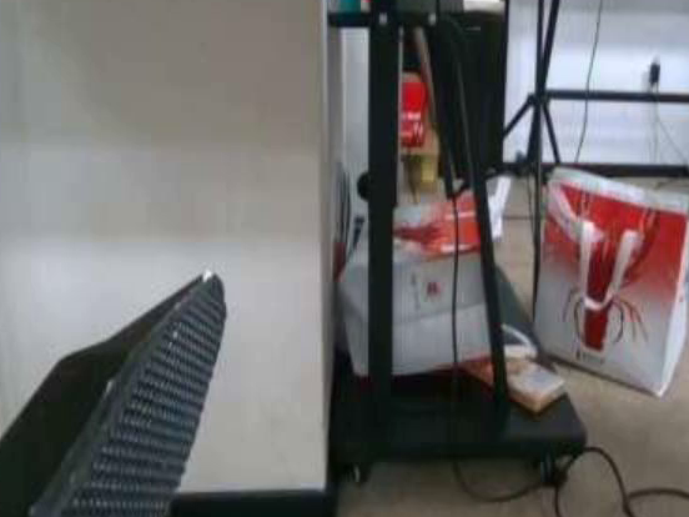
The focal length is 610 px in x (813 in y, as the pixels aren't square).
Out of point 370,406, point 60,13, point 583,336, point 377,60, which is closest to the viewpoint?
point 60,13

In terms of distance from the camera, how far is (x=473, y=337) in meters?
1.03

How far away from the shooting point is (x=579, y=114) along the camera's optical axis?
2807 mm

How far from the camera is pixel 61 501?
0.243ft

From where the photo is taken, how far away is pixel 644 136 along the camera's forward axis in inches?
110.95

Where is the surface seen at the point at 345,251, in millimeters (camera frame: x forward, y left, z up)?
(1150, -7, 10)

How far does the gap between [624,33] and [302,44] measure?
2.49 m

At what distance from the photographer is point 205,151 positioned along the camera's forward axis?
806 mm

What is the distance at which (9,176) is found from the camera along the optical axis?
81.8cm

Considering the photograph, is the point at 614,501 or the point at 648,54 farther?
the point at 648,54

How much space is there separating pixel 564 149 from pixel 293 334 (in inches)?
92.09

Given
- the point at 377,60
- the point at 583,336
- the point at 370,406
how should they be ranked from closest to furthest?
the point at 377,60 → the point at 370,406 → the point at 583,336

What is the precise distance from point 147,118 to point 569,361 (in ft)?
3.17

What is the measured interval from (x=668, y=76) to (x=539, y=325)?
198.9cm

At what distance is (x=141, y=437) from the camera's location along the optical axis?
9.1cm

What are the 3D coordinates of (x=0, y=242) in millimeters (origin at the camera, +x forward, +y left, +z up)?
(839, 439, 17)

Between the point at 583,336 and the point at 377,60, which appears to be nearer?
the point at 377,60

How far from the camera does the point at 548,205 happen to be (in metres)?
1.30

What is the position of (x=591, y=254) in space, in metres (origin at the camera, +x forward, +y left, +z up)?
(1.234, -0.525, 0.006)

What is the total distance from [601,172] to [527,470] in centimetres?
214.9

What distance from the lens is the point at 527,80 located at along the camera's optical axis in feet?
9.01

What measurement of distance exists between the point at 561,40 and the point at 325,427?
91.00 inches

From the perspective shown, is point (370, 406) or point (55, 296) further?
point (370, 406)
